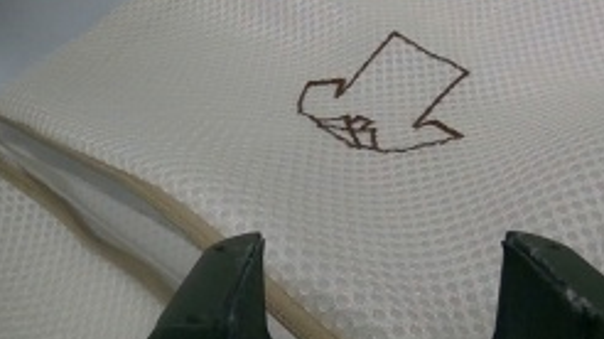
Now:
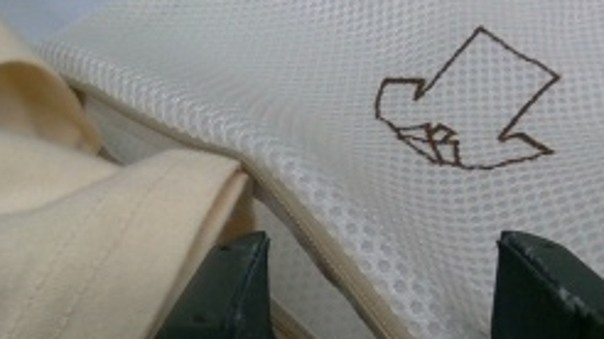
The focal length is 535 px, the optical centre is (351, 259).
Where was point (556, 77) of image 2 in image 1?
[465, 72]
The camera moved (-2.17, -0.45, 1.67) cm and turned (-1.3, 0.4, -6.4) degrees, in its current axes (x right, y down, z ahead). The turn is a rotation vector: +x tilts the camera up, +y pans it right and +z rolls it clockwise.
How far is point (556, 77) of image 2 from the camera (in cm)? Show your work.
Match in image 1: (465, 72)
Lens distortion: small
Without the rotation = (465, 72) rotated by (1.3, -0.4, 6.4) degrees = (483, 72)
Disparity in x = 483 − 556 = -73 px
Pixels from centre = 483 − 351 = 132 px
Depth = (focal length × move right − pixels from centre × move ahead) / disparity = (535 × (-2.17) − 132 × 1.67) / (-73) = (-1160.95 − 220.44) / (-73) = -1381.39 / (-73) = 18.9 cm
